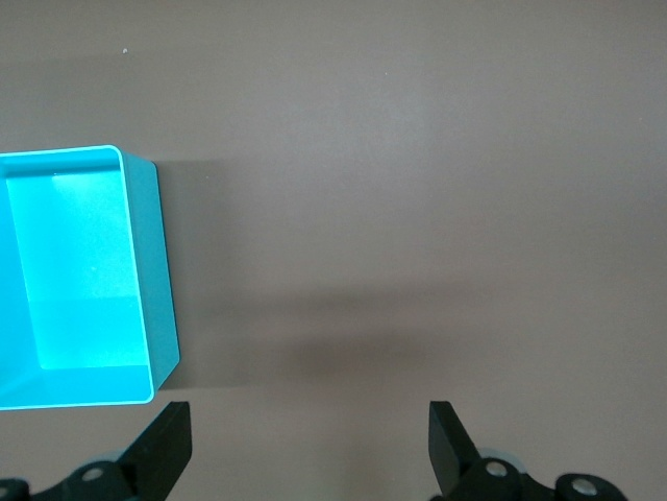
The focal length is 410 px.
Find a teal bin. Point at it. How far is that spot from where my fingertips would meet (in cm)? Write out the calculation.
Where the fingertips would meet: pixel (311, 407), depth ≈ 16.4 cm
Teal bin: pixel (157, 270), depth ≈ 54.5 cm
Ahead = object depth − fingertip depth = 54.5 − 16.4 = 38.1 cm
Right of the fingertips ≈ -23.2 cm
Down from the fingertips ≈ -4.1 cm
Straight-line distance = √(ahead² + right² + down²) = √(38.1² + (-23.2)² + (-4.1)²) = 44.8 cm
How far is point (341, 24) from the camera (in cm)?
52.5
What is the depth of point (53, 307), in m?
0.601
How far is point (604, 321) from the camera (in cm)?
57.4
